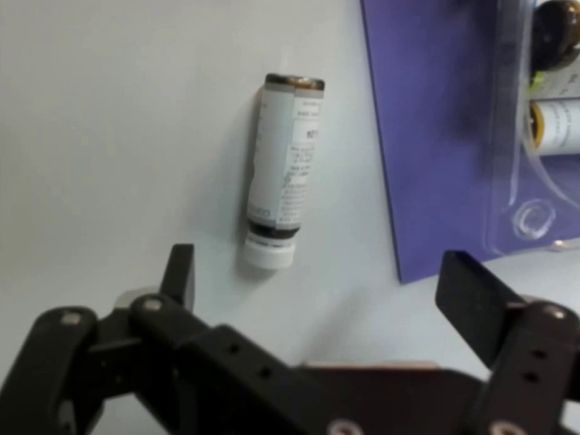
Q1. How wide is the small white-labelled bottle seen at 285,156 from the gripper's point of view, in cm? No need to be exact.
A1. 2

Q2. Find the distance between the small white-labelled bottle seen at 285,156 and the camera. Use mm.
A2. 176

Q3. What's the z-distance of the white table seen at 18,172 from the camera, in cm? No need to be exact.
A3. 19

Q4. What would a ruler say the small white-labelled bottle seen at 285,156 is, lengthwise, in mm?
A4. 79

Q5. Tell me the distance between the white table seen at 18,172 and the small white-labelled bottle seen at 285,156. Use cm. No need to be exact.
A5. 11

